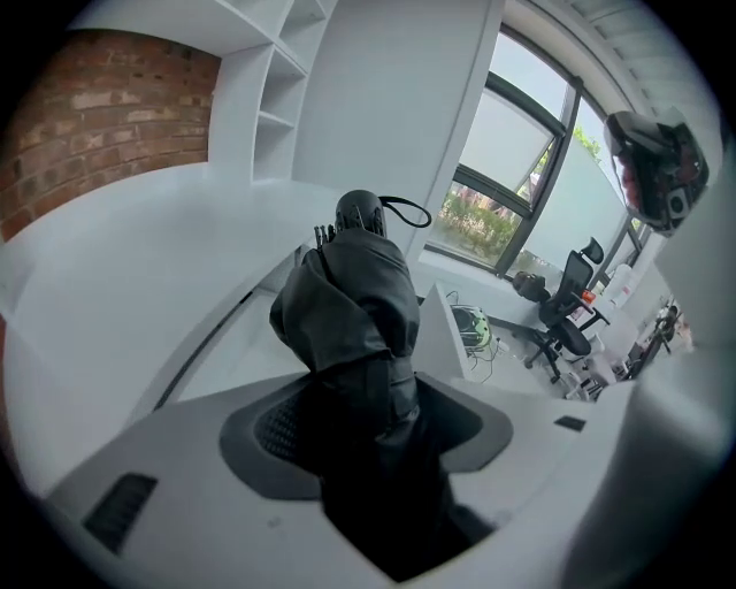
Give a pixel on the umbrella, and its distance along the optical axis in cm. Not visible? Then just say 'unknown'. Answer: (350,304), 8 cm
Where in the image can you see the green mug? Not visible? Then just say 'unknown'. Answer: unknown
